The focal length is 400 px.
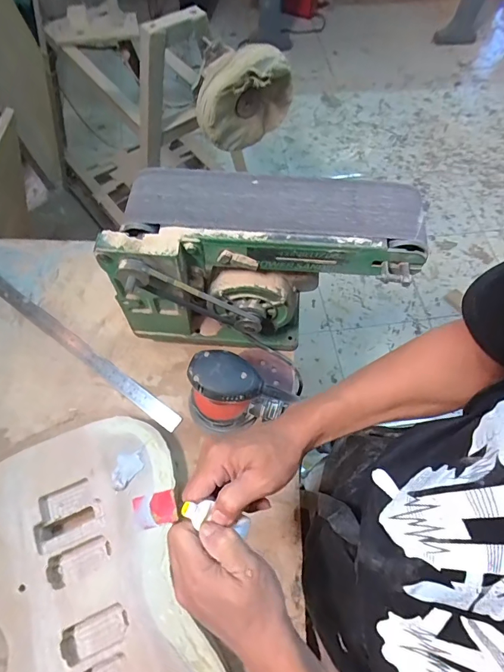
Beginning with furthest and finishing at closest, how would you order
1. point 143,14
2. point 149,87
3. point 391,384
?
point 143,14
point 149,87
point 391,384

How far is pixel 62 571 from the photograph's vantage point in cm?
55.3

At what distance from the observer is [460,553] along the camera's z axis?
0.27 meters

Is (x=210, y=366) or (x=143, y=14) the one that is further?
(x=143, y=14)

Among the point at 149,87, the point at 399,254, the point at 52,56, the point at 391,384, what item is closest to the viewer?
the point at 391,384

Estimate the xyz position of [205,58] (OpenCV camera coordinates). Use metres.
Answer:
(-0.114, -0.677, 0.979)

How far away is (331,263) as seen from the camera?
1.775ft

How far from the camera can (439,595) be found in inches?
10.22

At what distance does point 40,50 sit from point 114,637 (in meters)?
1.62

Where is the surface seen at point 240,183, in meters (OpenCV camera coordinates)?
(-0.015, -0.210, 0.552)

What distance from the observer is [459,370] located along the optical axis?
1.354 feet

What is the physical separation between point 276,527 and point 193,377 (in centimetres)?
26.2

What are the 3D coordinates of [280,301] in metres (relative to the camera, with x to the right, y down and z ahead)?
(0.043, -0.053, 0.608)

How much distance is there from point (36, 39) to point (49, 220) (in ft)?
2.12

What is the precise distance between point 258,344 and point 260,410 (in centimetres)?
12.6

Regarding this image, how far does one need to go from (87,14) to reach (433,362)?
1.52m

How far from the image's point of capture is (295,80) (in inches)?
96.47

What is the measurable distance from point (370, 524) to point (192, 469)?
0.36 meters

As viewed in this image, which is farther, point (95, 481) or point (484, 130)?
point (484, 130)

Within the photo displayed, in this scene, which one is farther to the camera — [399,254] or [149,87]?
[149,87]

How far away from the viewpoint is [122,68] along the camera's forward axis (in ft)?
4.33

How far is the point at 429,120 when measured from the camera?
2.23 m

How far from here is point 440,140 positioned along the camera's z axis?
7.071ft
